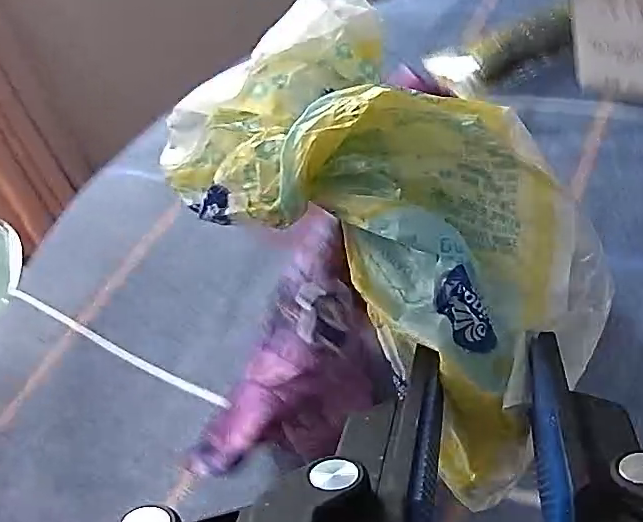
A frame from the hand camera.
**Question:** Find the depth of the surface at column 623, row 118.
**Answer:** Somewhere near 25.3 cm.

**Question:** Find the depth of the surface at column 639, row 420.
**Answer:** Somewhere near 16.2 cm.

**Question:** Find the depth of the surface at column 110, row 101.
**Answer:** Somewhere near 133.4 cm.

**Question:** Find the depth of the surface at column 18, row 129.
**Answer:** Somewhere near 106.6 cm.

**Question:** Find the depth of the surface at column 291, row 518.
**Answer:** Somewhere near 7.5 cm.

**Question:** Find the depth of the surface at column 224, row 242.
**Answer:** Somewhere near 28.0 cm.

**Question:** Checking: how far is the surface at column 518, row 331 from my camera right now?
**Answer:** It's about 11.8 cm away.

